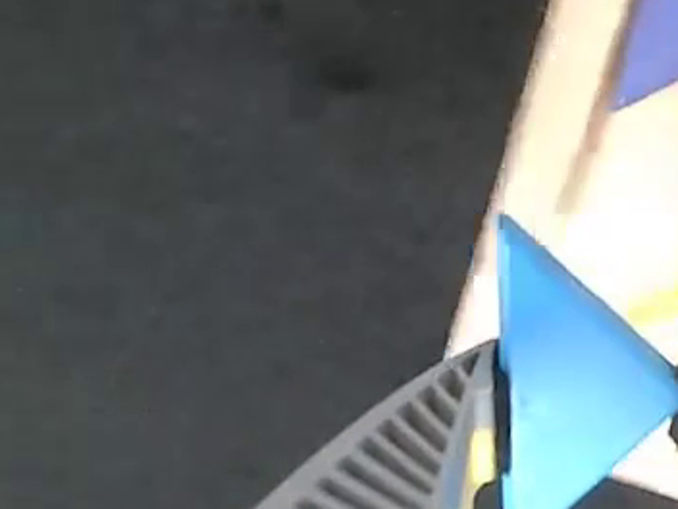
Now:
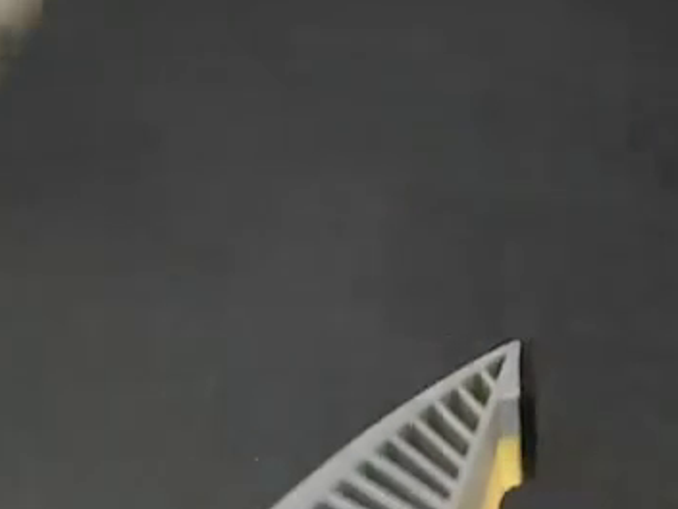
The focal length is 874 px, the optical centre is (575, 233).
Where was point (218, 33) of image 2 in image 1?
out of view
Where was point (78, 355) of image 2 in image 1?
out of view
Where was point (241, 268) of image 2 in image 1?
out of view
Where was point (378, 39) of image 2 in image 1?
out of view
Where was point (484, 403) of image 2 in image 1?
on the gripper
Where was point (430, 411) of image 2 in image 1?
on the gripper
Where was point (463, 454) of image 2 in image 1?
on the gripper
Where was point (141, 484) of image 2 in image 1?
out of view
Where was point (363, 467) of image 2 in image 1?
on the gripper
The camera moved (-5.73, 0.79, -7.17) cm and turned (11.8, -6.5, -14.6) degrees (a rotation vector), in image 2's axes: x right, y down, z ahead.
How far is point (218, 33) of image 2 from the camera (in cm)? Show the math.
Match in image 1: out of view, so can't triangulate
Estimated depth ≈ 25.9 cm
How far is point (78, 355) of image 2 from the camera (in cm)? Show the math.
Match in image 1: out of view, so can't triangulate
Estimated depth ≈ 28.7 cm
